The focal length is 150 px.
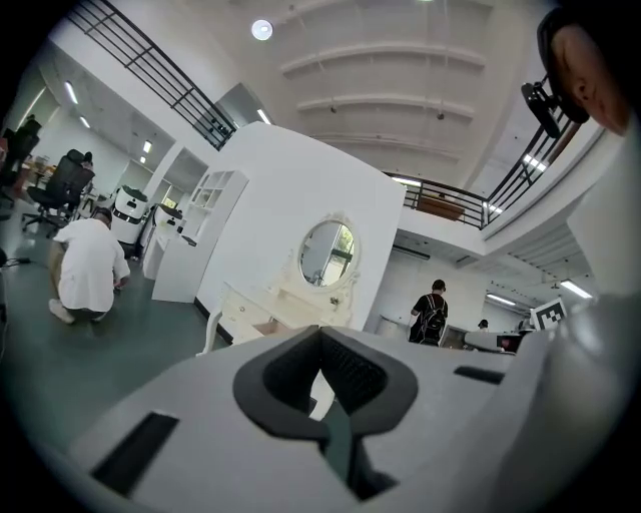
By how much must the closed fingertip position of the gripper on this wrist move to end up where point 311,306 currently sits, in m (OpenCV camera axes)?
(-0.076, 0.335, 0.962)

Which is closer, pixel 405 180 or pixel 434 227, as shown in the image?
pixel 434 227

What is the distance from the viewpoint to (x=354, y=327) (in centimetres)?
100.9

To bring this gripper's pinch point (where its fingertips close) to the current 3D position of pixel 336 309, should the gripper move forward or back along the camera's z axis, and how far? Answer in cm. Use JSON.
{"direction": "forward", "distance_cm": 91.4}

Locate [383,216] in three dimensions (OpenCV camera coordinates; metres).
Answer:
(0.515, -0.305, 1.183)

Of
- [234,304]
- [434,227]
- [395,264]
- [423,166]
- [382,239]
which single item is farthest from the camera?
[423,166]

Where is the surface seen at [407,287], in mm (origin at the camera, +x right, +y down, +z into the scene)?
(2061, 809, 3284)

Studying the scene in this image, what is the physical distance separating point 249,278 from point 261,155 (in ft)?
6.293

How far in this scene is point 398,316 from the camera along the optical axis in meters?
3.125

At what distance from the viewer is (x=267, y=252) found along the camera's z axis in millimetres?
1445

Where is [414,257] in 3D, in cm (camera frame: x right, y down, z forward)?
(233.9, 9.0, 344.1)

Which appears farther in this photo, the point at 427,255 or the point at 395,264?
the point at 395,264

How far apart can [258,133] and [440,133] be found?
522.8 cm

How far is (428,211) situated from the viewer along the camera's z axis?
2.649 meters

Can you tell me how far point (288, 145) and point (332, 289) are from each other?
6.876 ft

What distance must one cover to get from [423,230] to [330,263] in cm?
223.8

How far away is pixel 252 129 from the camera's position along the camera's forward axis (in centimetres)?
261.3

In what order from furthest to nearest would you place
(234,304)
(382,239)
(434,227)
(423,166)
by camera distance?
1. (423,166)
2. (434,227)
3. (382,239)
4. (234,304)

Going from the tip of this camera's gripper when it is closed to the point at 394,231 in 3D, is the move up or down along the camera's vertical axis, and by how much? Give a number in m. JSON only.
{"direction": "up", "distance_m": 0.225}

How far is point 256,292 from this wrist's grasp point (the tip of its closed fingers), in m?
1.053

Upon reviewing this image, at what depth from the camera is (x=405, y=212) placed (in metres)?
2.633

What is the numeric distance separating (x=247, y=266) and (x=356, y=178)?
141.7 centimetres

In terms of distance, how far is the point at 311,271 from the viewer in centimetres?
125.5

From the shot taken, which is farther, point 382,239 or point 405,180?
point 405,180

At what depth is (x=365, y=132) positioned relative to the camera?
4.463 meters

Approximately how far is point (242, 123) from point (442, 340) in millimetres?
8335

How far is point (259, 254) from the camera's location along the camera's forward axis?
147.6cm
